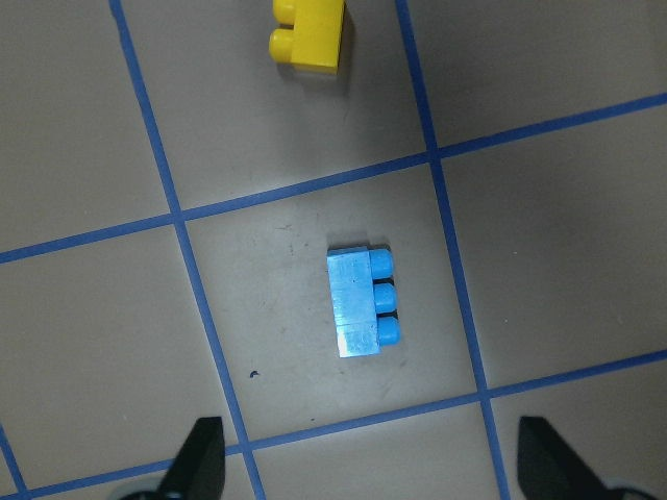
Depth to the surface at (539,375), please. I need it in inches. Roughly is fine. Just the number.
18

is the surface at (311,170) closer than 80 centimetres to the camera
Yes.

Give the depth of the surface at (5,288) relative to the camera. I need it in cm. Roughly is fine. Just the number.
46

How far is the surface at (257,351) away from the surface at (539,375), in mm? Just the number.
274

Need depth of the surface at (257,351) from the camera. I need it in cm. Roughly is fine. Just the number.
47

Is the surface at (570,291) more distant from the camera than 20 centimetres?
Yes.

